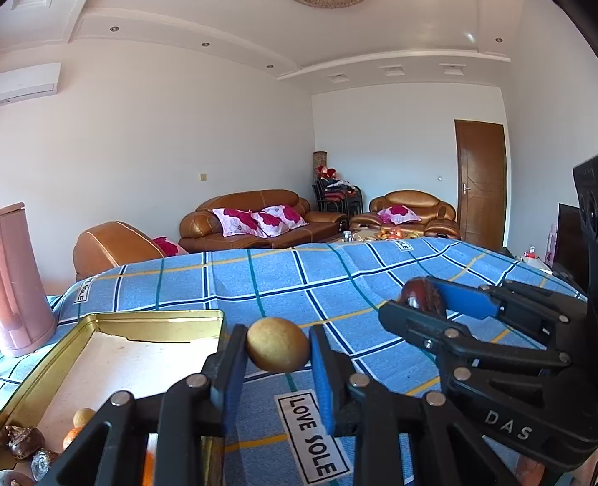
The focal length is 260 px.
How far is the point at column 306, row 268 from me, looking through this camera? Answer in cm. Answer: 41.8
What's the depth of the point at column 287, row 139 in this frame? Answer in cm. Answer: 395.1
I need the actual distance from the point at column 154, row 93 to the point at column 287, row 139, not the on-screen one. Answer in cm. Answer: 229.8
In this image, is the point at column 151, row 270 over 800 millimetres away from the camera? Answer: No.
